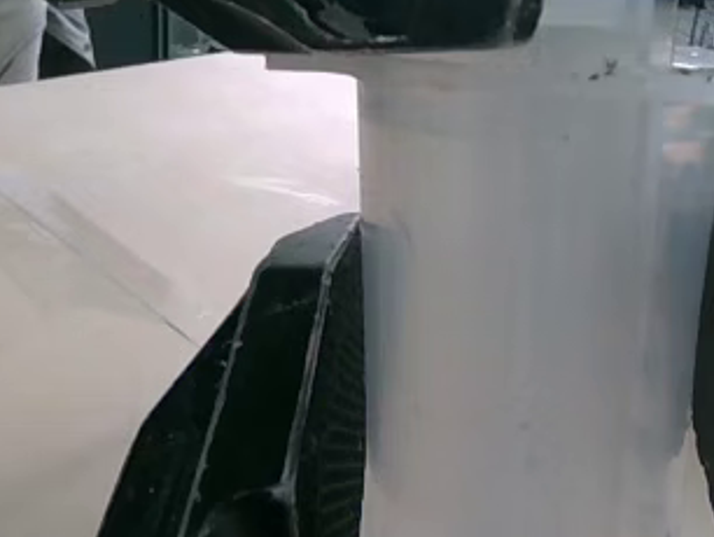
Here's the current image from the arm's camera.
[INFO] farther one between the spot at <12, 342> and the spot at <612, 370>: The spot at <12, 342>
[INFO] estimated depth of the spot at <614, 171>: 7.5 cm
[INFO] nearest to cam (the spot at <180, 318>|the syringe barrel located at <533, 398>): The syringe barrel located at <533, 398>
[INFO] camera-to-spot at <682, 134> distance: 7.5 cm
